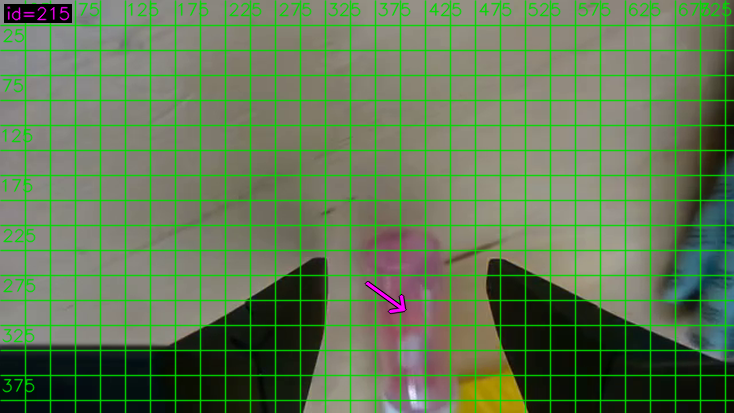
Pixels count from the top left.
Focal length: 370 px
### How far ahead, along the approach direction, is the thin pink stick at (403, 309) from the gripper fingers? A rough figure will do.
around 2 cm

